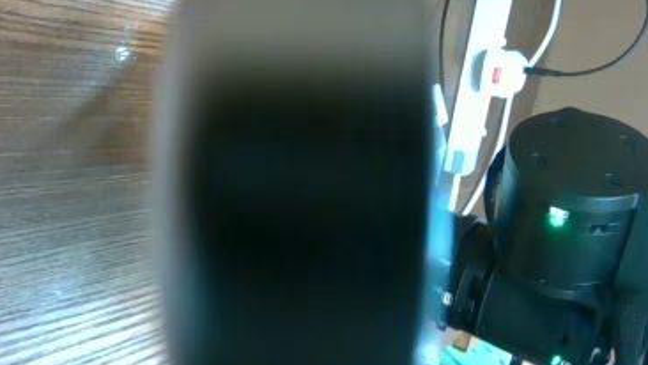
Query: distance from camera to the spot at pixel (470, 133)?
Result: The depth is 64.8 centimeters.
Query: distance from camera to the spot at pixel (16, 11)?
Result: The depth is 21.0 centimeters.
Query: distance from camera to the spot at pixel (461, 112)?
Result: The depth is 63.3 centimeters.
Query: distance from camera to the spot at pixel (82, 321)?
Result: The depth is 28.5 centimeters.
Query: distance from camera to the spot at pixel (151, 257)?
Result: The depth is 31.3 centimeters.
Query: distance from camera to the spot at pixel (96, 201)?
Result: The depth is 27.0 centimeters.
